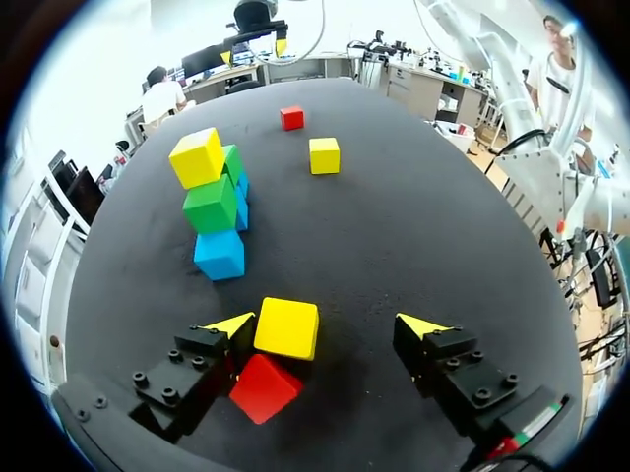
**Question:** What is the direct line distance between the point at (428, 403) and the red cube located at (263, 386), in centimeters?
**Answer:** 10.5 centimeters

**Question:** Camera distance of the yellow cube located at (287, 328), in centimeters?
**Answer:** 10.0 centimeters

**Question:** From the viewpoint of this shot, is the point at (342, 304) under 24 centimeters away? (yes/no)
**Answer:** yes

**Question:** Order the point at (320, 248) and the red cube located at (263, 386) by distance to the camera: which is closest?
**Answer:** the red cube located at (263, 386)

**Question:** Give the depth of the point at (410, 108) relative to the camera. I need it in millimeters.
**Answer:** 1522 millimeters

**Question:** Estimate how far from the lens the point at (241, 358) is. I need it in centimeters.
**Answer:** 8.8 centimeters

